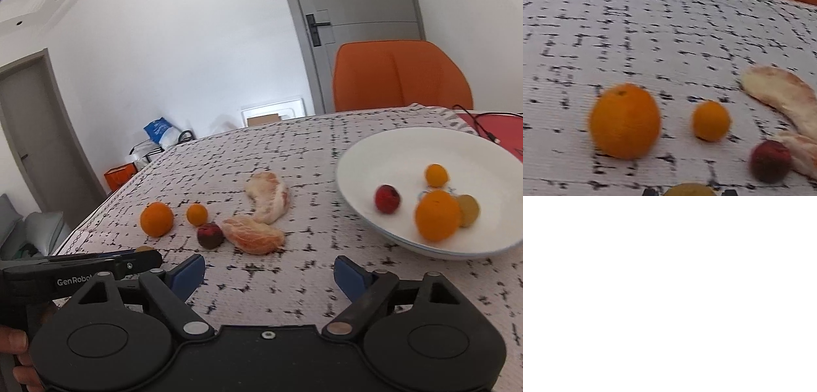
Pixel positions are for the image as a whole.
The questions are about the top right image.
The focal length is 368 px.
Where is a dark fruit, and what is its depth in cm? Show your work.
Location: (770, 160)
Endpoints: (755, 179), (784, 145)
Size in pixels = √((784 − 755)² + (179 − 145)²) = 45 px
True size ≈ 2.6 cm
Distance = focal length × true size ÷ size in pixels = 368 × 2.6 ÷ 45 = 21.3 cm
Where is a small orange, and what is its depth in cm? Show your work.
Location: (712, 120)
Endpoints: (705, 141), (716, 101)
Size in pixels = √((716 − 705)² + (141 − 101)²) = 41 px
True size ≈ 2.6 cm
Distance = focal length × true size ÷ size in pixels = 368 × 2.6 ÷ 41 = 23.3 cm
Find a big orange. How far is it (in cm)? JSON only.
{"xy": [624, 121], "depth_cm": 19.0}
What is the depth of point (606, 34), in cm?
31.8
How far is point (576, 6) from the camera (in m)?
0.363
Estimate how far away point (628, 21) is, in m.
0.352
